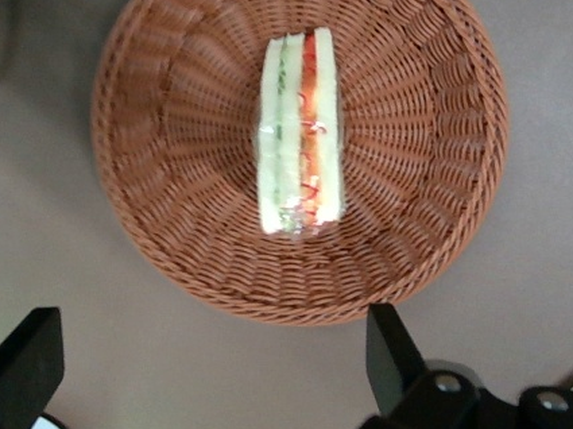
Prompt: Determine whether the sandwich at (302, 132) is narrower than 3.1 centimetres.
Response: no

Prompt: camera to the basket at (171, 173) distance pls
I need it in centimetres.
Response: about 42.4 centimetres

